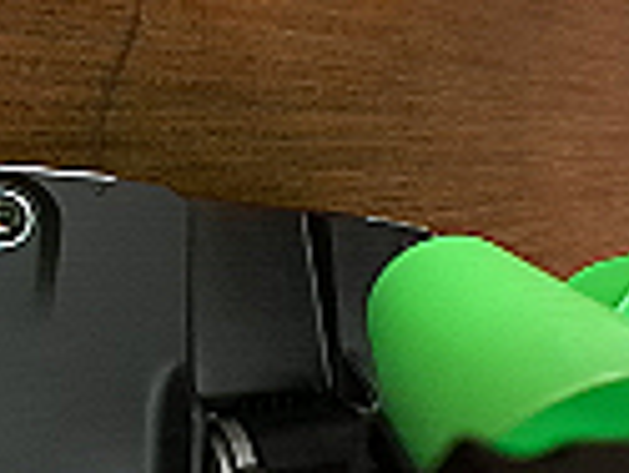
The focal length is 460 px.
### From where this photo was taken, how far away is the point at (188, 445)?
[A] 16.0 inches [B] 5.8 inches [C] 11.4 inches [D] 8.1 inches
A

### How much farther off is the point at (299, 83) than the point at (77, 354)?
[A] 13.8 inches [B] 21.7 inches [C] 34.0 inches
B

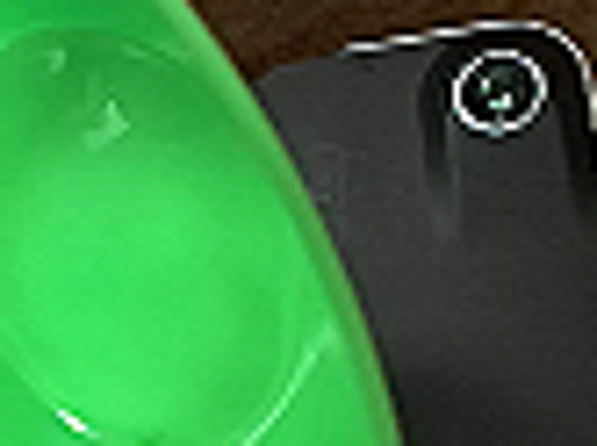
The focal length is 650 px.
### From where this photo was taken, how far away is the point at (226, 392)?
[A] 6.5 inches [B] 13.0 inches [C] 3.2 inches
A

### How much farther off is the point at (543, 190) than the point at (305, 284)?
[A] 12.6 inches [B] 6.3 inches
A

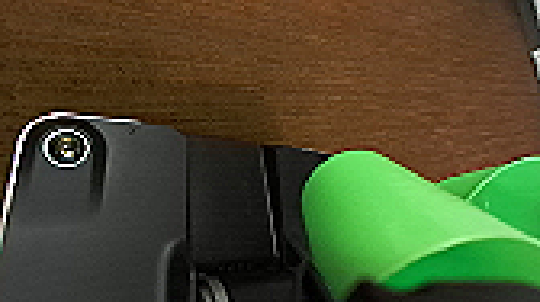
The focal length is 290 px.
### From where this photo was taken, how far away is the point at (200, 204)?
[A] 83.1 inches [B] 20.8 inches [C] 10.4 inches [D] 41.6 inches
B

### How much farther off is the point at (467, 69) than the point at (168, 223)?
[A] 83.0 inches [B] 52.1 inches
B

